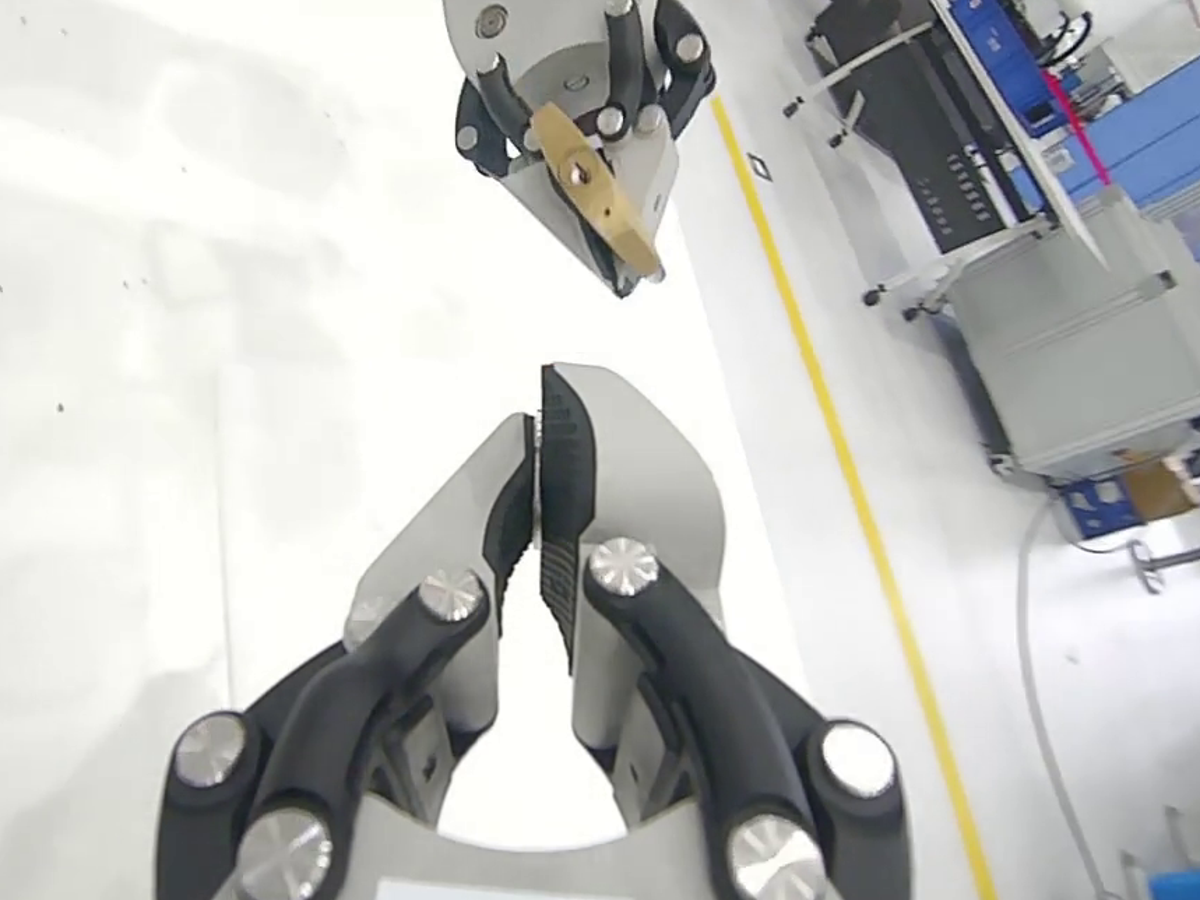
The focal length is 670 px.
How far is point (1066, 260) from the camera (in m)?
2.546
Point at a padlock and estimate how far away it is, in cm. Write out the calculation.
Location: (602, 197)
Endpoints: (537, 109), (649, 277)
Apparent span = √((649 − 537)² + (277 − 109)²) = 202 px
Actual span ≈ 5.6 cm
Distance = focal length × actual span ÷ apparent span = 670 × 5.6 ÷ 202 = 18.6 cm
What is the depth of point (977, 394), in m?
2.873
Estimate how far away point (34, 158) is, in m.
0.341
